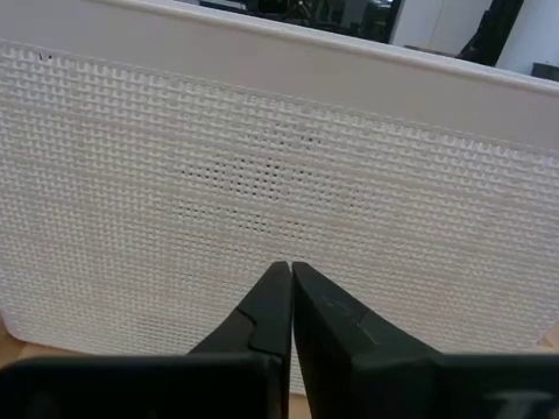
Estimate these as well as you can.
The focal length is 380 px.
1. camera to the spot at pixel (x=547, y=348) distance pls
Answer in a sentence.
Along the camera's viewing axis, the spot at pixel (x=547, y=348) is 377 mm out.
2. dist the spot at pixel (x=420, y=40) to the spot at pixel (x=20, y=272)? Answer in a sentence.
The direct distance between the spot at pixel (x=420, y=40) and the spot at pixel (x=20, y=272) works out to 4638 mm.
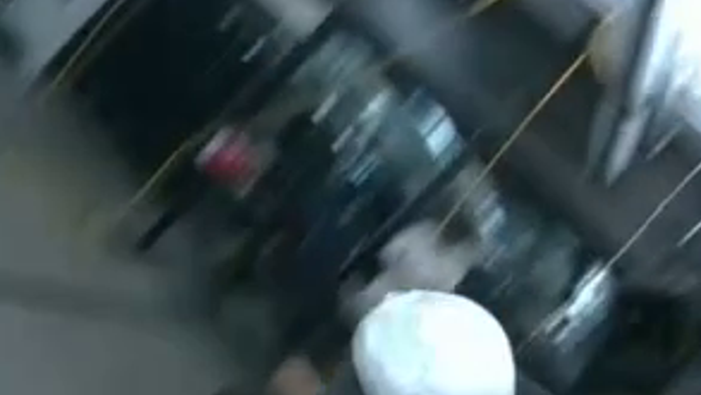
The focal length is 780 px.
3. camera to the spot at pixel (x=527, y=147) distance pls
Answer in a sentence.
Along the camera's viewing axis, the spot at pixel (x=527, y=147) is 4486 mm out.
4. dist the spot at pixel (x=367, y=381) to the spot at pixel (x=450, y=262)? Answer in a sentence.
The direct distance between the spot at pixel (x=367, y=381) and the spot at pixel (x=450, y=262) works out to 4308 mm.
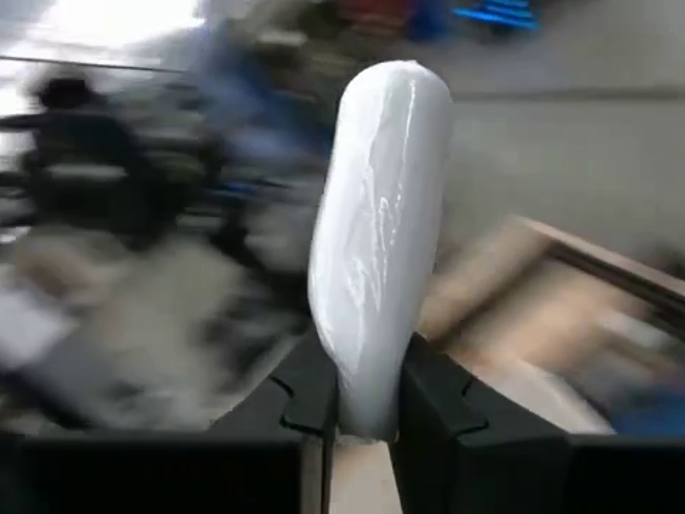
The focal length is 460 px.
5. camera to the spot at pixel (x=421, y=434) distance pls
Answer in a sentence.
Along the camera's viewing axis, the spot at pixel (x=421, y=434) is 72 mm out.
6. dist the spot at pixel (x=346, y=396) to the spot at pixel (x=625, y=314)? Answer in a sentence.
The direct distance between the spot at pixel (x=346, y=396) and the spot at pixel (x=625, y=314) works out to 638 mm.
